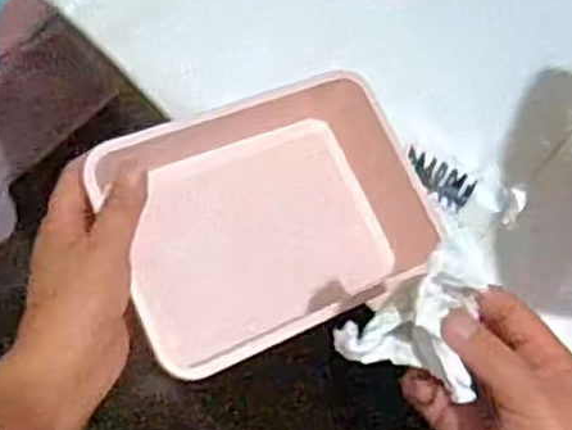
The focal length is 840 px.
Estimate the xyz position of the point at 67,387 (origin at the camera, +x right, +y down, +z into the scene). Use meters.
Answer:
(-0.103, 0.080, 0.393)

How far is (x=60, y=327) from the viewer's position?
400 mm

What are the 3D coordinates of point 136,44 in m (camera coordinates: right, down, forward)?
(-0.113, -0.129, 0.622)

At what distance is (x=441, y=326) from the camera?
41.8cm

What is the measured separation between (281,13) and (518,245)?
0.250 metres

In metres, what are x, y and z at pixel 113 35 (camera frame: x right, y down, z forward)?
(-0.130, -0.135, 0.619)

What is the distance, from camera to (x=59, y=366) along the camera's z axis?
0.391m

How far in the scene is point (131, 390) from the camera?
43.7 centimetres

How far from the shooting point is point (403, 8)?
0.647 meters

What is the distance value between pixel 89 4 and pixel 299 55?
6.47 inches

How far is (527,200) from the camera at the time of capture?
2.067 feet

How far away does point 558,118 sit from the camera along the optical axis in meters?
0.626

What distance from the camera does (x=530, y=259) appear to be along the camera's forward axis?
24.85 inches

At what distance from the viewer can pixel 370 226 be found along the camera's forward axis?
0.580 metres

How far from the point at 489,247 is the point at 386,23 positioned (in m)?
0.188
